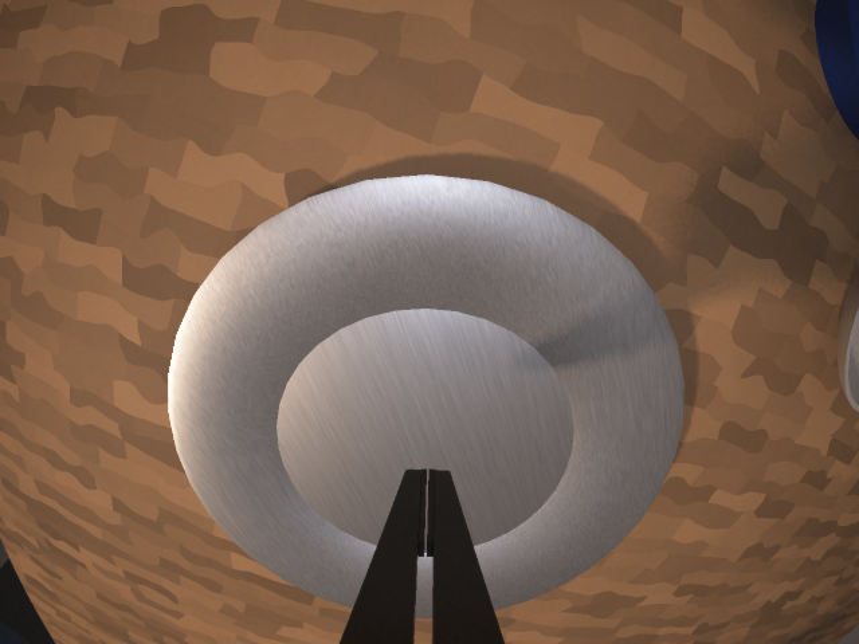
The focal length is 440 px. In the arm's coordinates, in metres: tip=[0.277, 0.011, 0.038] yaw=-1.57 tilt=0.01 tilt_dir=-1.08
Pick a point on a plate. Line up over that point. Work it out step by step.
Plate: pixel (426, 376)
Going straight down, the gripper lands at: (428, 409)
Offset right in the picture ≈ -0.001 m
Offset up in the picture ≈ 0.015 m
Picture right, in the arm's axes = (cos(yaw), sin(yaw)) = (cos(-1.57), sin(-1.57)) = (0.001, -1.000)
Picture up, in the arm's axes = (-sin(yaw), cos(yaw)) = (1.000, 0.001)
Move = offset right × picture right + offset up × picture up = -0.001 × (0.001, -1.000) + 0.015 × (1.000, 0.001) = (0.015, 0.001) m
New position = tip + move = (0.277, 0.011) + (0.015, 0.001) = (0.292, 0.012) m
Length of the move = √(0.015² + 0.001²) = 0.015 m
Already lined up (within 0.02 m)? 0.015 < 0.02, so yes
